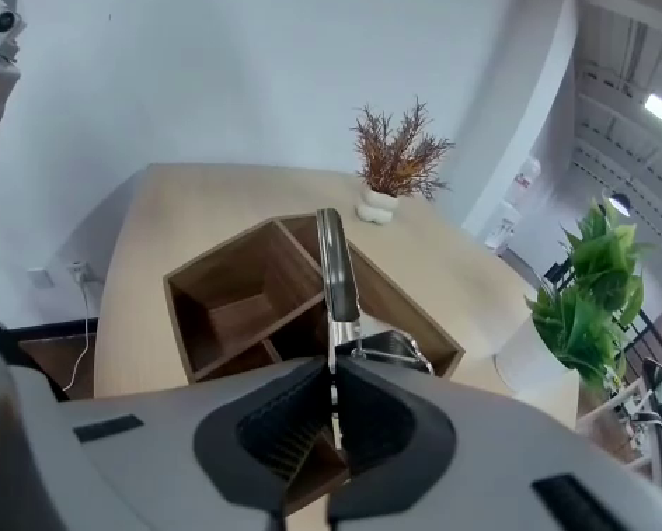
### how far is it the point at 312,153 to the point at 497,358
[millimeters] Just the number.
783

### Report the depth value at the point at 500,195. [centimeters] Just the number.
123.8

